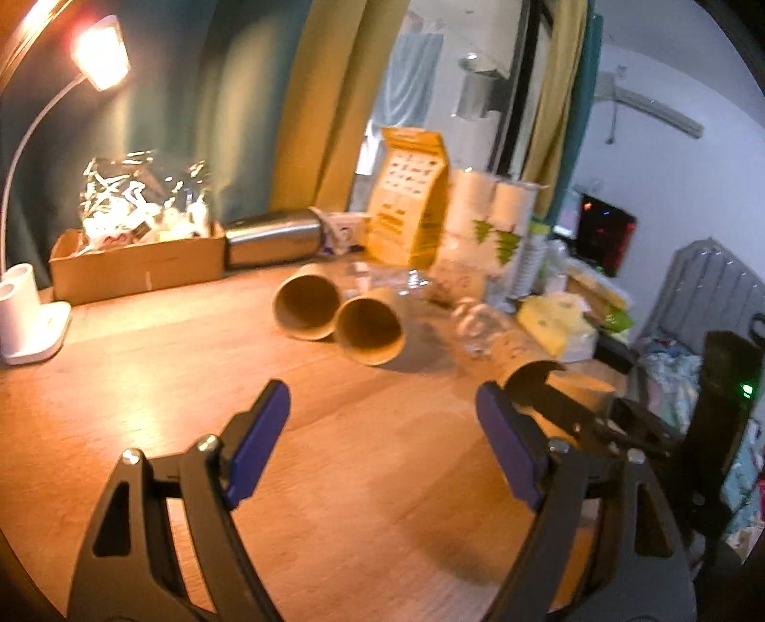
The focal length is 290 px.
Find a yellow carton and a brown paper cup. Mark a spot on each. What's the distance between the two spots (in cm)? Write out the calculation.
Yellow carton: pixel (407, 204), depth ≈ 48.5 cm
Brown paper cup: pixel (306, 303), depth ≈ 32.4 cm
Offset across the image ≈ 22.0 cm
Depth offset = 48.5 - 32.4 = 16.1 cm
Distance = √(offset across the image² + depth offset²) = √(22.0² + 16.1²) = 27.3 cm
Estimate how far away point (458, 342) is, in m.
0.36
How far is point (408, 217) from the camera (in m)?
0.48
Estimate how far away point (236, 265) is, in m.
0.39
